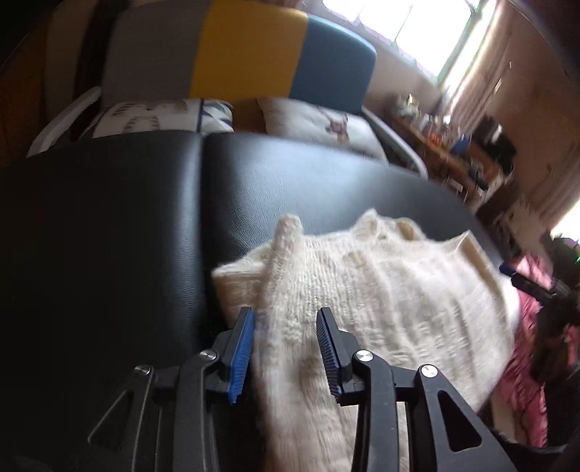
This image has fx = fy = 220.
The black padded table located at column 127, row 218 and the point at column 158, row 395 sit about 8 inches from each other.
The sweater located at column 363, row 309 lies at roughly 7 inches from the camera.
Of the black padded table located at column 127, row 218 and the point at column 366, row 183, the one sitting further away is the point at column 366, row 183.
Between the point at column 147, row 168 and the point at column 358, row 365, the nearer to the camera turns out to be the point at column 358, row 365.
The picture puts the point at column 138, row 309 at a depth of 6 inches.
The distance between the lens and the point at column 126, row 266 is 7 inches.
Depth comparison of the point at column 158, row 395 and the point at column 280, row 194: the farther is the point at column 280, row 194.
